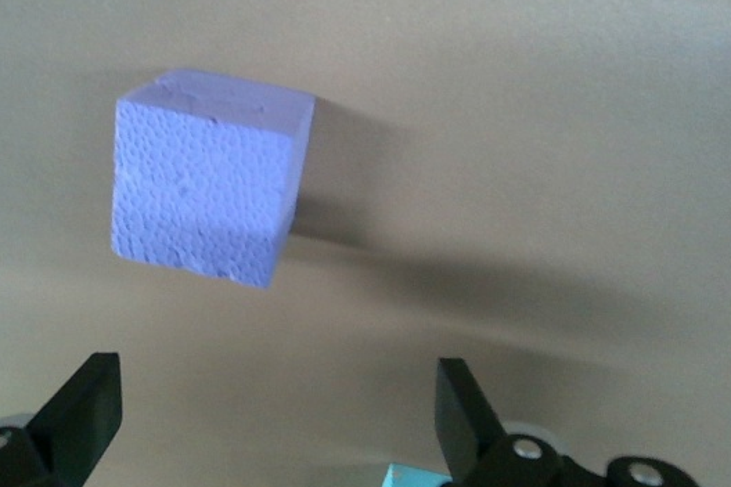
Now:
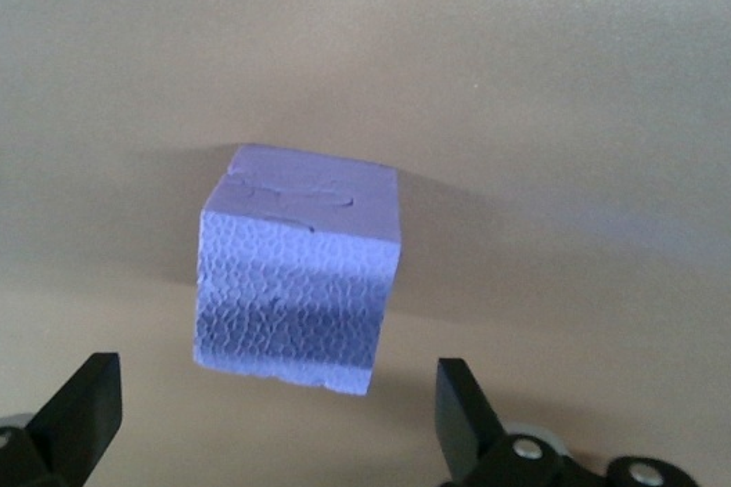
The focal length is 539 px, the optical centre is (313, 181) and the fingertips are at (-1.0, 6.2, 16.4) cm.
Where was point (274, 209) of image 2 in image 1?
[186, 106]
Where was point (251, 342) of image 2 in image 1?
[163, 232]
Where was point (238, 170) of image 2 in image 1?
[164, 82]
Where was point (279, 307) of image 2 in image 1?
[188, 196]
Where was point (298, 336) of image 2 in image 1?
[204, 227]
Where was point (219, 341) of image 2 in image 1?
[134, 230]
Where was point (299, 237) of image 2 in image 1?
[203, 127]
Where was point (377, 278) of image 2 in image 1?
[272, 169]
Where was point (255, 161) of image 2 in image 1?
[182, 77]
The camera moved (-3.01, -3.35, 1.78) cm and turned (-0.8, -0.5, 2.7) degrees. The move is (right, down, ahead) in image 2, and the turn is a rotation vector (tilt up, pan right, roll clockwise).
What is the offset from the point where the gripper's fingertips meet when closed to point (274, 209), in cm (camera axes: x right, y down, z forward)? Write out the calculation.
Match in image 1: (186, 106)
Lens distortion: small
Corrected for the turn = (186, 106) rotated by (0.8, 0.5, -2.7) degrees = (187, 104)
Disparity in y = 104 - 209 = -105 px
Pixels from centre = 104 - 181 = -77 px
Depth = (focal length · move down - pixels from centre · move ahead) / disparity = (539 · (-3.35) - (-77) · 1.78) / (-105) = (-1805.65 - (-137.06)) / (-105) = -1668.59 / (-105) = 15.9 cm
Right of the camera = (x - centre x) · depth / focal length = (274 - 313) · 15.9 / 539 = -1.2 cm
Down from the camera = (y - centre y) · depth / focal length = (209 - 181) · 15.9 / 539 = 0.8 cm
Offset = (right, down, depth) - fingertips = (-1.2, 0.8, 15.9) - (-1.0, 6.2, 16.4) = (-0.2, -5.4, -0.5) cm
Between the fingers? no
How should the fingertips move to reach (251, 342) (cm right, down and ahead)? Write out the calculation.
Match in image 1: (163, 232)
Lens distortion: small
Corrected for the turn = (163, 232) rotated by (0.8, 0.5, -2.7) degrees = (171, 231)
Disparity in y = 231 - 342 = -111 px
Pixels from centre = 231 - 181 = 50 px
Depth = (focal length · move down - pixels from centre · move ahead) / disparity = (539 · (-3.35) - 50 · 1.78) / (-111) = (-1805.65 - 89) / (-111) = -1894.65 / (-111) = 17.1 cm
Right of the camera = (x - centre x) · depth / focal length = (251 - 313) · 17.1 / 539 = -2.0 cm
Down from the camera = (y - centre y) · depth / focal length = (342 - 181) · 17.1 / 539 = 5.1 cm
Offset = (right, down, depth) - fingertips = (-2.0, 5.1, 17.1) - (-1.0, 6.2, 16.4) = (-1.0, -1.1, 0.7) cm
Between the fingers? maybe
